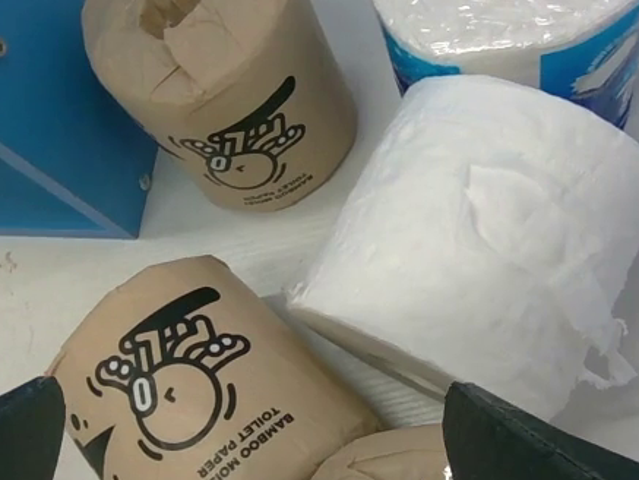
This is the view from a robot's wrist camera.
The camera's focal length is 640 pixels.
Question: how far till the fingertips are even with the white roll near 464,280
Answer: about 5.7 centimeters

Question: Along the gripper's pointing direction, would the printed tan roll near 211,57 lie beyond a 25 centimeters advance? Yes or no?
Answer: no

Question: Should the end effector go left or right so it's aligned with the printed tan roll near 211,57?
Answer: left

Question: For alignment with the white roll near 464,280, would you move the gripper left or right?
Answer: right

